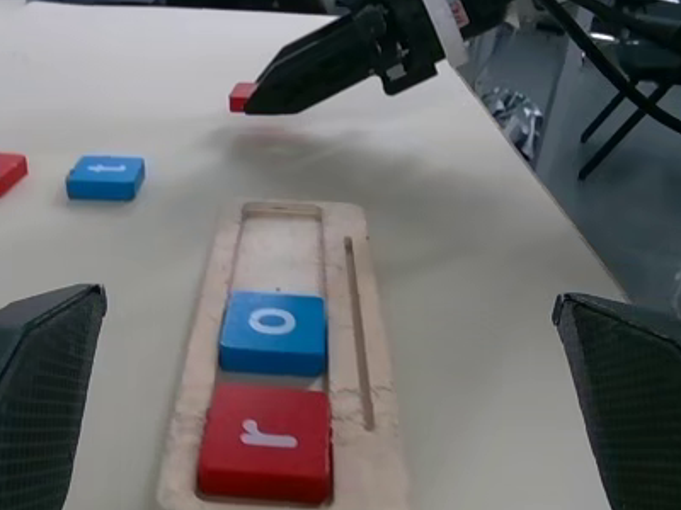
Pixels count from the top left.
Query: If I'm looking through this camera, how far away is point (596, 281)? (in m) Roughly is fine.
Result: 0.26 m.
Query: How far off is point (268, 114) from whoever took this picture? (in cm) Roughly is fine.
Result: 36 cm from the camera.
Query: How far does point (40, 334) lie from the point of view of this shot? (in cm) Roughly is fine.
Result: Estimated at 7 cm.
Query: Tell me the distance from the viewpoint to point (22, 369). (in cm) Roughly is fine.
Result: About 7 cm.
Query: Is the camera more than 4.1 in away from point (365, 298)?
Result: Yes.
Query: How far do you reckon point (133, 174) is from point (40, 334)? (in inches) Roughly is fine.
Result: Close to 9 in.
